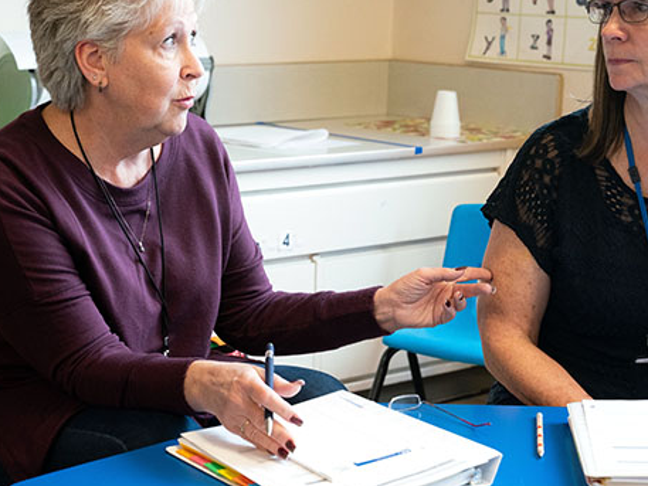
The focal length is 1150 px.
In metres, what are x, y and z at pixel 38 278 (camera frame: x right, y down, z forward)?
(-0.38, 0.05, 1.51)

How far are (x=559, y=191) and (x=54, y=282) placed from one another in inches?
31.8

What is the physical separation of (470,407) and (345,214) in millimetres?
1532

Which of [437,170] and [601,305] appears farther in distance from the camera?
[437,170]

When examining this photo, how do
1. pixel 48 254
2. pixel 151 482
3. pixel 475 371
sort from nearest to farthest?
pixel 151 482 < pixel 48 254 < pixel 475 371

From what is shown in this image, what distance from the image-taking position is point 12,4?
3.05 metres

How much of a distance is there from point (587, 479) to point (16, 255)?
2.56ft

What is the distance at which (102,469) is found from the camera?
126 cm

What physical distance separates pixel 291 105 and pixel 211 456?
248cm

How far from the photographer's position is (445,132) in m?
3.29

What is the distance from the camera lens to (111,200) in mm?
1661

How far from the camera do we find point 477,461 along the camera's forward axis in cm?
124

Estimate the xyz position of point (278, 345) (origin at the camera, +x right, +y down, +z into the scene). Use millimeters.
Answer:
(-73, 164, 1837)

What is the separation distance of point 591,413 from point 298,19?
2437 millimetres

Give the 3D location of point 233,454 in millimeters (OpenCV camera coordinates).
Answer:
(-100, 234, 1267)

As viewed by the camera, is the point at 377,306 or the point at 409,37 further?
the point at 409,37

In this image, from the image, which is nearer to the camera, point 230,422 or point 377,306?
point 230,422

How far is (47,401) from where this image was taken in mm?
1558

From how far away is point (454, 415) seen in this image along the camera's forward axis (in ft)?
4.75

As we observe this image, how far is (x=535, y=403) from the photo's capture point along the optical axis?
1718 millimetres

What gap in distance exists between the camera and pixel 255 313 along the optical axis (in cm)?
185

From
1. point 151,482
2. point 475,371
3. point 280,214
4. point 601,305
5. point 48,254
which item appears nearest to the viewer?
point 151,482

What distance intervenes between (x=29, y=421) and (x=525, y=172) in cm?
87
